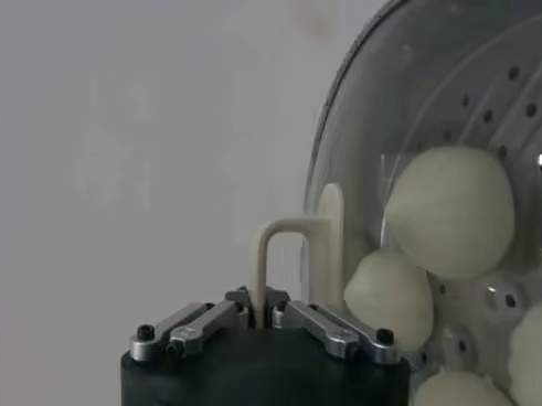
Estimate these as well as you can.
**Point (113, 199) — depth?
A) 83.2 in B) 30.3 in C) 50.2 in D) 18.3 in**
D)

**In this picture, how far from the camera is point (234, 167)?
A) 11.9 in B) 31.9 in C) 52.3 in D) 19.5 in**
D)

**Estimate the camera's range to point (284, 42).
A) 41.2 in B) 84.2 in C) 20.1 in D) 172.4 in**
C)

